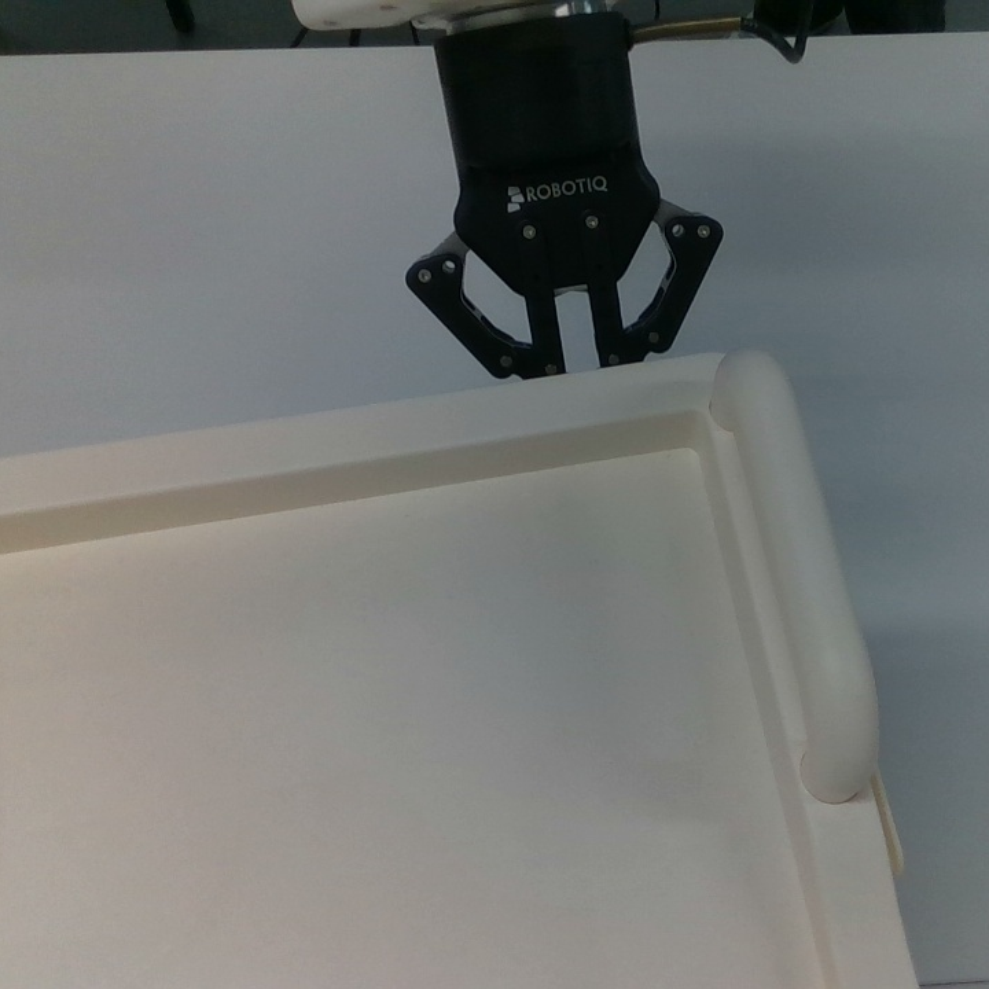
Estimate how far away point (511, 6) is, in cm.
44.8
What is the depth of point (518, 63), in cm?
44.8
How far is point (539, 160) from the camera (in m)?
0.46
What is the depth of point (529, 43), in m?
0.45
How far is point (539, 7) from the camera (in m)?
0.45
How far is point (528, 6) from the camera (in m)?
0.45
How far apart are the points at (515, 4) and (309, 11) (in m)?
0.07
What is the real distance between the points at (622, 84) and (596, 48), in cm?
1.9
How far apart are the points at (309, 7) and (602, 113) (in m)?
0.11
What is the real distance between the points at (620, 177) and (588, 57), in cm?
5.0
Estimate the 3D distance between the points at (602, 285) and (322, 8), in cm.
14.4
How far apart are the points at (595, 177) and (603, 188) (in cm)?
0.5
